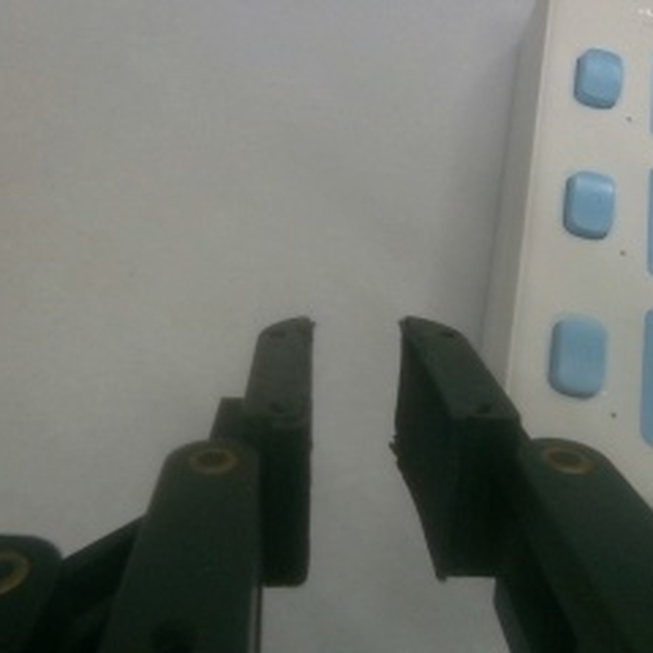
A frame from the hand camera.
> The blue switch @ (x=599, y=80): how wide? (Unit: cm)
1.3 cm
